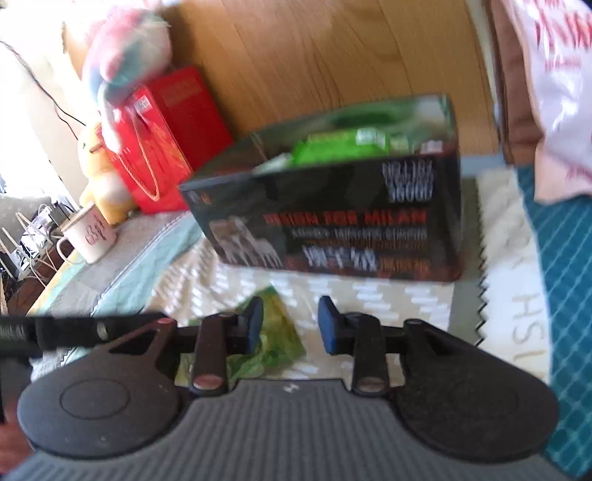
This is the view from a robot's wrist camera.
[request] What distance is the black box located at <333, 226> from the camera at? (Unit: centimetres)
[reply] Around 16 centimetres.
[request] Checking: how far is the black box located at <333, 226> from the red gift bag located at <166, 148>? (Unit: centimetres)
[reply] Around 29 centimetres.
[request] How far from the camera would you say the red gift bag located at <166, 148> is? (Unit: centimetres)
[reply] Around 34 centimetres.
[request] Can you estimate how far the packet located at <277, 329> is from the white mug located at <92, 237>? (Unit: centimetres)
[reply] Around 43 centimetres.
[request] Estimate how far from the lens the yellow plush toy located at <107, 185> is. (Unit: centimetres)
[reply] Around 46 centimetres.
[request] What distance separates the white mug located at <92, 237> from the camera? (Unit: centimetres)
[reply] Around 41 centimetres.
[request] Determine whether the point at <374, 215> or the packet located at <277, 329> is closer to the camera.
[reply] The point at <374, 215>.
